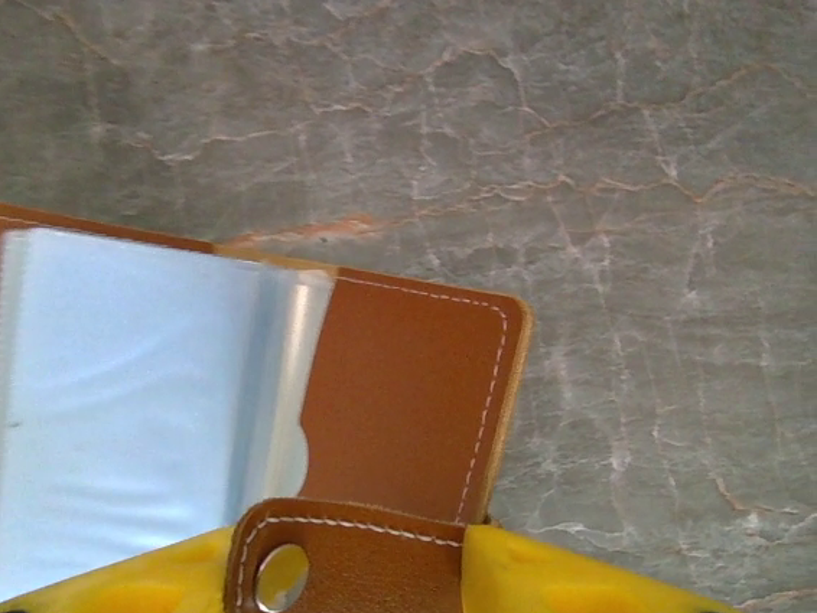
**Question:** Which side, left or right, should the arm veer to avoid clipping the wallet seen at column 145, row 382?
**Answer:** Right.

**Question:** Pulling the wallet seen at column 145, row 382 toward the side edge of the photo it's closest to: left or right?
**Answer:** Left.

